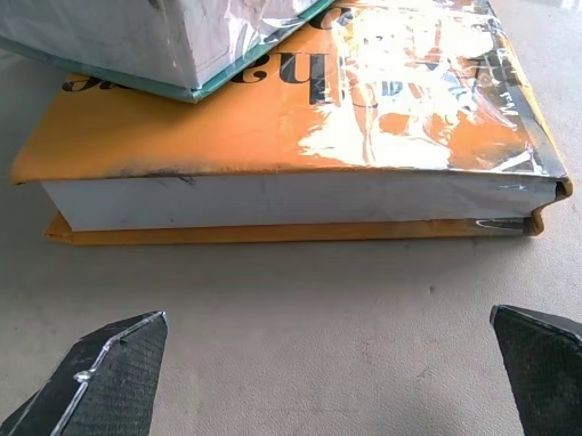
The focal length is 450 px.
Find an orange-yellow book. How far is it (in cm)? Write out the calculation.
Position in the image: (293, 136)
Endpoints: (35, 128), (541, 115)
Apparent size = √((541 − 35)² + (128 − 115)²) = 506 px
Actual size ≈ 16.0 cm
Depth = focal length × actual size / apparent size = 450 × 16.0 / 506 = 14.2 cm
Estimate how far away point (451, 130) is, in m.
0.14
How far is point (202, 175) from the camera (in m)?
0.13
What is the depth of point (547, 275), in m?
0.14
